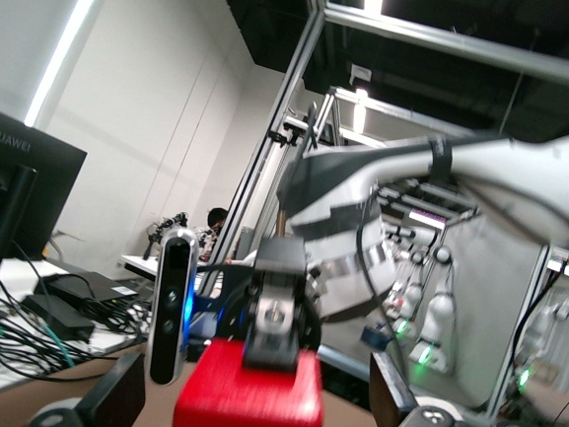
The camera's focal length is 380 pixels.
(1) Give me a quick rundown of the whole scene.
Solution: It's a tilted view of a robotics lab, with a red object between dark gripper fingers up front and a white robot arm behind it. More white arms with green lights stand to the right among metal frames, and a table on the left holds a monitor and tangled cables. A person with dark hair is partly visible in the background.
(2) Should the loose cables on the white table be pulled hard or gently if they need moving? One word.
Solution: Gently
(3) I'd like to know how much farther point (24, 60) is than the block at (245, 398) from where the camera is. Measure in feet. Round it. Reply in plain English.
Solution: 7 ft farther.
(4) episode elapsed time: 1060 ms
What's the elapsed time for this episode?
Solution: 1060 ms
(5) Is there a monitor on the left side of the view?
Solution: Yes, a black monitor is partly visible at the left edge.
